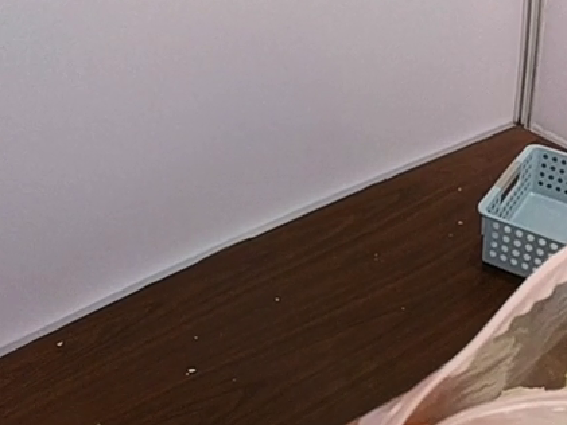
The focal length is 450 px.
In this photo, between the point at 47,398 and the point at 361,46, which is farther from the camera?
the point at 361,46

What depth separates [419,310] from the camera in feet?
1.631

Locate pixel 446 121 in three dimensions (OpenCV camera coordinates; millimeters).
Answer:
(291, -169, 774)

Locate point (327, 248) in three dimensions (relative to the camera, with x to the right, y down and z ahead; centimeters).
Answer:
(6.1, 4.9, 61.7)

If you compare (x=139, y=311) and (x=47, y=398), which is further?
(x=139, y=311)

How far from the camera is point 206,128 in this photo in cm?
59.3

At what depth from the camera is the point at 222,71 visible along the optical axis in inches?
22.33

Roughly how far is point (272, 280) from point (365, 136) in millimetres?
285

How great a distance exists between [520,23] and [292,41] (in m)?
0.484

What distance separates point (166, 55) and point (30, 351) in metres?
0.434

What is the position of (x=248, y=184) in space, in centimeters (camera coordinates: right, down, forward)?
(-5.1, -4.0, 66.0)

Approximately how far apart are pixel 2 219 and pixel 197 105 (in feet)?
0.971

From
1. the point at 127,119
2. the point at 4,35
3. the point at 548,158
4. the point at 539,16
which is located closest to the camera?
the point at 4,35

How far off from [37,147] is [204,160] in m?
0.225

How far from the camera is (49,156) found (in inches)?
20.19

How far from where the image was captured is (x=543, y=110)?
0.805 meters

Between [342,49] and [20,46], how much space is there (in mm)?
427

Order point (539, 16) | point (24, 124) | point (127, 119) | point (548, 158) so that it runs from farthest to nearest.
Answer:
point (539, 16), point (548, 158), point (127, 119), point (24, 124)

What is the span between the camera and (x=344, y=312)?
1.697 feet

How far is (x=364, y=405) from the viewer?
41.2 centimetres

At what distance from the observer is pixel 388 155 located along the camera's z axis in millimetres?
749

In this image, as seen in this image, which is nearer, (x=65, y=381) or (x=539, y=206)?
(x=65, y=381)

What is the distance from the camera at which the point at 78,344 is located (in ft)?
1.803
